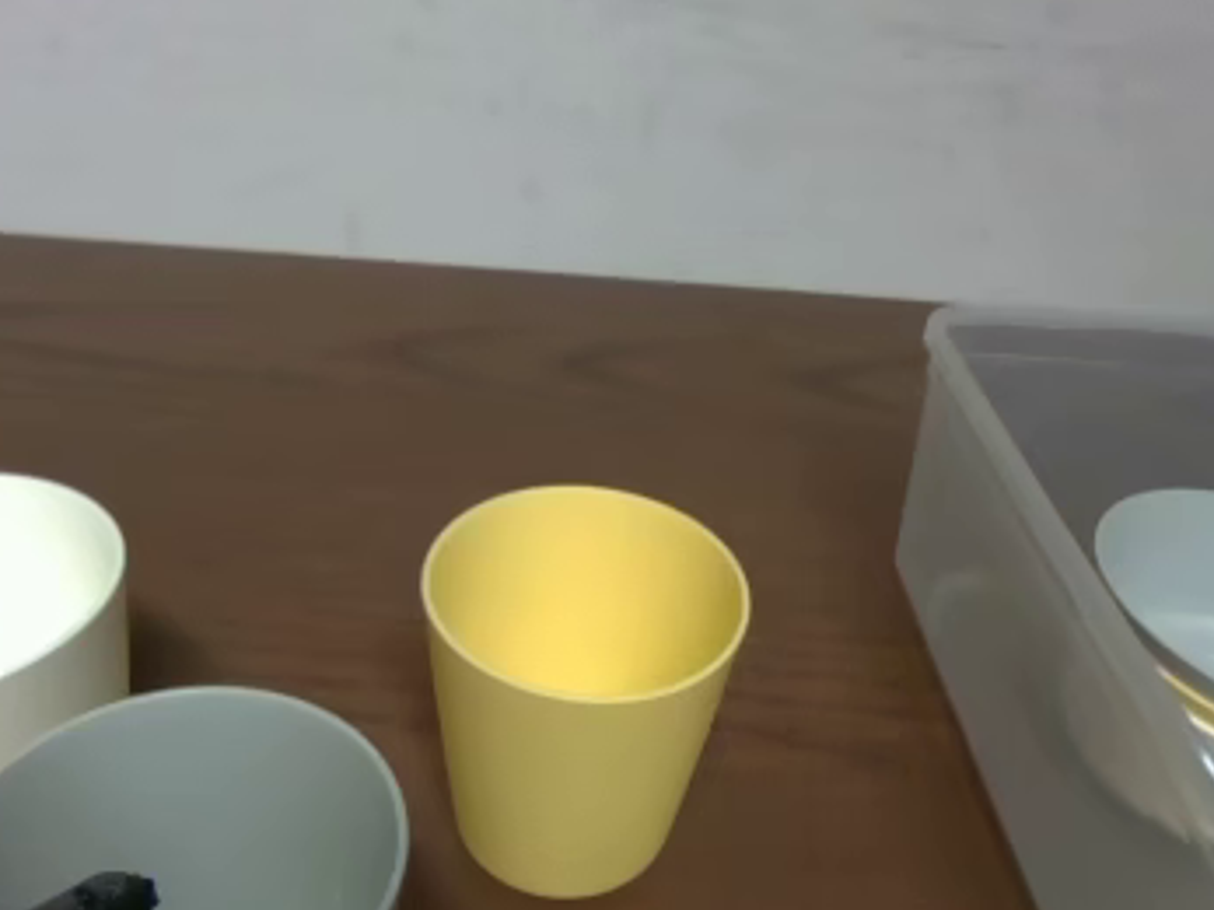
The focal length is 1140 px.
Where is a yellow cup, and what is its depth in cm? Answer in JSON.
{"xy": [586, 593], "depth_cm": 30.2}
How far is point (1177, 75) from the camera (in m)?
0.571
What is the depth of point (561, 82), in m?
0.545
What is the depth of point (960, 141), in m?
0.581
